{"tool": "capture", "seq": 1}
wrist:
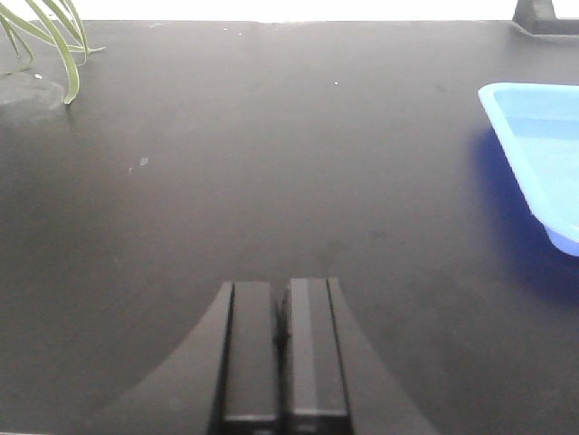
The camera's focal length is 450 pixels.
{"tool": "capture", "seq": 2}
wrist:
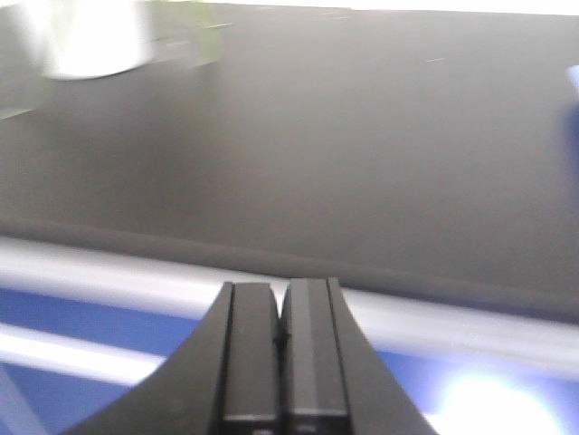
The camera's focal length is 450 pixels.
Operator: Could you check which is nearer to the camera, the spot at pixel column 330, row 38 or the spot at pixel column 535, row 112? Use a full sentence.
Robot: Of the spot at pixel column 330, row 38 and the spot at pixel column 535, row 112, the one in front from the camera's view is the spot at pixel column 535, row 112.
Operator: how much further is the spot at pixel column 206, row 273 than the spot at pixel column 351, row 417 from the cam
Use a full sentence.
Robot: Along the optical axis, the spot at pixel column 206, row 273 is offset behind the spot at pixel column 351, row 417 by 25.0 cm.
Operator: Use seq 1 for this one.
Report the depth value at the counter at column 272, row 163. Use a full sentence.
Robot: By my estimate, the counter at column 272, row 163 is 41.3 cm from the camera.
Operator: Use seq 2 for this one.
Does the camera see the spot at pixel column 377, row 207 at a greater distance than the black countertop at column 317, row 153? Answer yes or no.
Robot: No.
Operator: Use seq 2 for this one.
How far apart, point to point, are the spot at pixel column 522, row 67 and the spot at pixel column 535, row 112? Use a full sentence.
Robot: Taking depth into account, the spot at pixel column 522, row 67 and the spot at pixel column 535, row 112 are 13.9 cm apart.
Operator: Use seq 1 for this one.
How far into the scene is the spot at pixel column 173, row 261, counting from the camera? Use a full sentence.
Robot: Looking through the camera, the spot at pixel column 173, row 261 is about 31.2 cm away.
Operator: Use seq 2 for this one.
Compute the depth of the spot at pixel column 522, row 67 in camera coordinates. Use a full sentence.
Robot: Looking through the camera, the spot at pixel column 522, row 67 is about 59.0 cm away.
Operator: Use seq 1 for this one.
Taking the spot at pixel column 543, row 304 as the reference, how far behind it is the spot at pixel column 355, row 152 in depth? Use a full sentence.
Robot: The spot at pixel column 355, row 152 is more remote from the camera than the spot at pixel column 543, row 304 by 15.1 cm.
